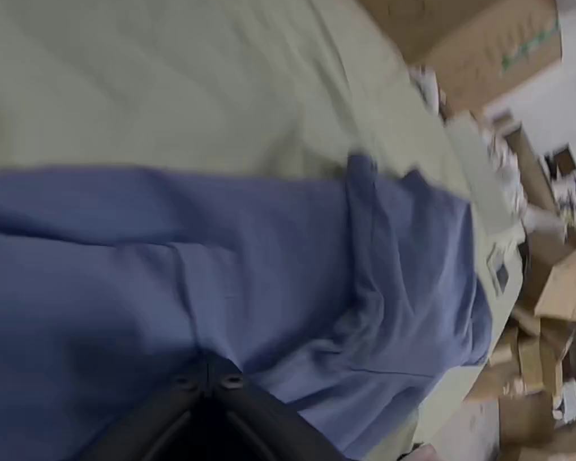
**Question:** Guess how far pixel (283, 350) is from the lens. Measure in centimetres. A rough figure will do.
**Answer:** 15 centimetres

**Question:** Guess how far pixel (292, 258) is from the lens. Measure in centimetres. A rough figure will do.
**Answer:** 16 centimetres

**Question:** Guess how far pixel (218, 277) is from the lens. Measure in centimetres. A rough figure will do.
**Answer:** 13 centimetres

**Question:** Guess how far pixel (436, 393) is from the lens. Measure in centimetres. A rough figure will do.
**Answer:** 27 centimetres

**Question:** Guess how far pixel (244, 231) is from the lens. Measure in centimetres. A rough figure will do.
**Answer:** 14 centimetres

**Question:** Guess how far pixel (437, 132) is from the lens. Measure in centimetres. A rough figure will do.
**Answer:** 57 centimetres

